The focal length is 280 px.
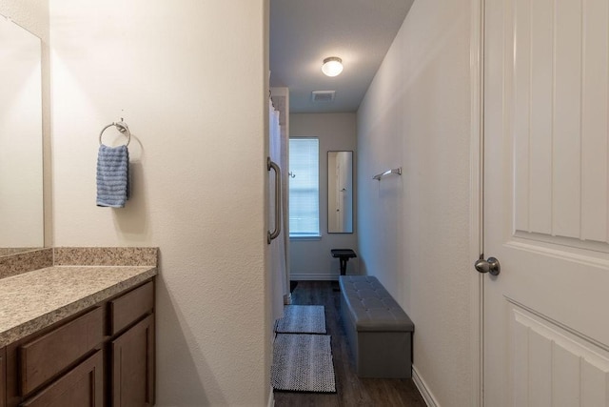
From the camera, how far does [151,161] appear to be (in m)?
1.36

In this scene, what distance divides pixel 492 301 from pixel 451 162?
65cm

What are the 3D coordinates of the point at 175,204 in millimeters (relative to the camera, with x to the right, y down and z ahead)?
(-619, 5, 1357)

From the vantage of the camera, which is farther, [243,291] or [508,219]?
[243,291]

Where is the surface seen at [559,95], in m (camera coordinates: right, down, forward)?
(0.71, -0.30, 0.79)

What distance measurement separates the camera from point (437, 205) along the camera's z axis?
1.54 metres

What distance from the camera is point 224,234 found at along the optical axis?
135 cm

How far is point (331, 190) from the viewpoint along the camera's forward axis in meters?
4.26

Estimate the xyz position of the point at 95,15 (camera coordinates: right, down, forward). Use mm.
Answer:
(-998, -896, 1351)

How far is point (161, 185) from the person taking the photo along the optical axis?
1356mm

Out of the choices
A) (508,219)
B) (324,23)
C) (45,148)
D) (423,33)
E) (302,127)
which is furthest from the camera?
(302,127)

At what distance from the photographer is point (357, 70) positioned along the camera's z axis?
2.90m

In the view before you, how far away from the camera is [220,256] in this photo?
1.35m

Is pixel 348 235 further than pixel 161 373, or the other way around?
pixel 348 235

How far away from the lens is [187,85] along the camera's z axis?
1.35 metres

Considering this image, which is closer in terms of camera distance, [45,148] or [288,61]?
[45,148]

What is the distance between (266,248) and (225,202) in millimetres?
302

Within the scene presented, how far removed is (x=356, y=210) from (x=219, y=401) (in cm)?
324

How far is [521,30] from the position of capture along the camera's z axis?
2.99 ft

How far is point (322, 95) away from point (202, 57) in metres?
2.38

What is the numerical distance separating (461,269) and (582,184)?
0.67m

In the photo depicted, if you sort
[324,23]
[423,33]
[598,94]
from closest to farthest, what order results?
1. [598,94]
2. [423,33]
3. [324,23]

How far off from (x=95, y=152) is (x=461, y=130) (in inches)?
67.9
